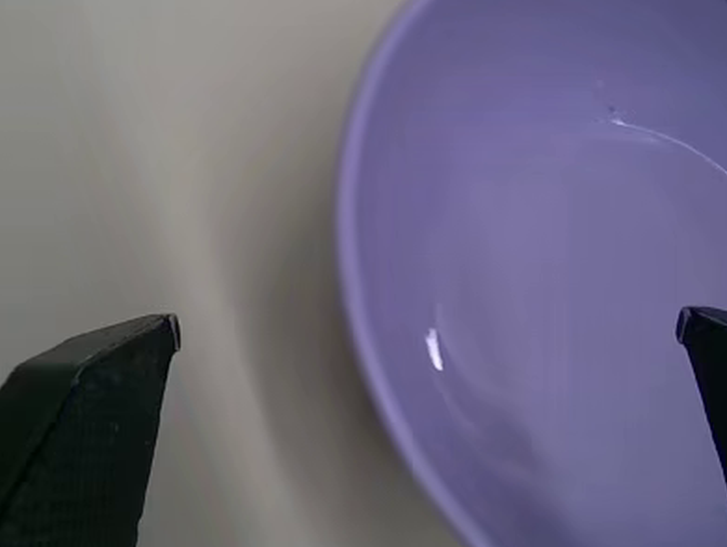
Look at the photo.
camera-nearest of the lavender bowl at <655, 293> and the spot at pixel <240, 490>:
spot at pixel <240, 490>
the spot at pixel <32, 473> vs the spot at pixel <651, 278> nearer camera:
spot at pixel <32, 473>
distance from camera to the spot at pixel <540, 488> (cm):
14.0
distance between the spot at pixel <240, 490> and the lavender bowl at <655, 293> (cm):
9.9
